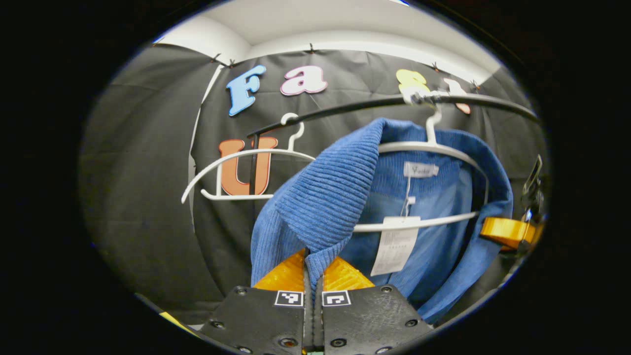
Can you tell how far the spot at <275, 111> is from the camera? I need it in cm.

60.4

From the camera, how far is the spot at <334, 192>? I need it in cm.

10.0

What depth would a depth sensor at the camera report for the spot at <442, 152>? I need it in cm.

13.0

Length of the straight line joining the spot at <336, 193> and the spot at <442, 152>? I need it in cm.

14.1

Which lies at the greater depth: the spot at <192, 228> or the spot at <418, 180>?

spot at <192, 228>

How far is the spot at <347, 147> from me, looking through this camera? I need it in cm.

10.9

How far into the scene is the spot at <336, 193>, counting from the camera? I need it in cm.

10.0

